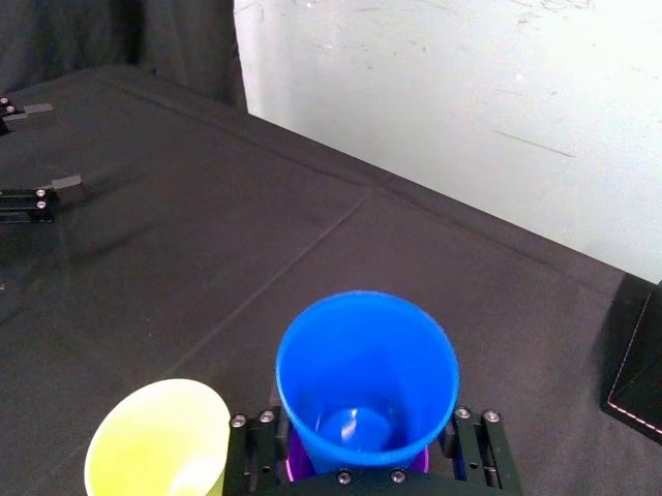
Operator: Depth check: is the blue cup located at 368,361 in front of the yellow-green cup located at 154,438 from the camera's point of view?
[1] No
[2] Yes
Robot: 2
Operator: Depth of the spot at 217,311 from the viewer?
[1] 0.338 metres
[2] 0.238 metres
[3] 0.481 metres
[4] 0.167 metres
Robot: 1
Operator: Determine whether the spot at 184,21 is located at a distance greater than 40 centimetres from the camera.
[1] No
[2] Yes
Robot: 2
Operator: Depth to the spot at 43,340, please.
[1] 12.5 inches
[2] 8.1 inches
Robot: 1
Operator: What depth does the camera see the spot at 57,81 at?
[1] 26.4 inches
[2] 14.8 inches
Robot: 1
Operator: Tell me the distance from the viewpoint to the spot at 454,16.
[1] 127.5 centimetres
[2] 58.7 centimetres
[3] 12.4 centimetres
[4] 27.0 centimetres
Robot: 2
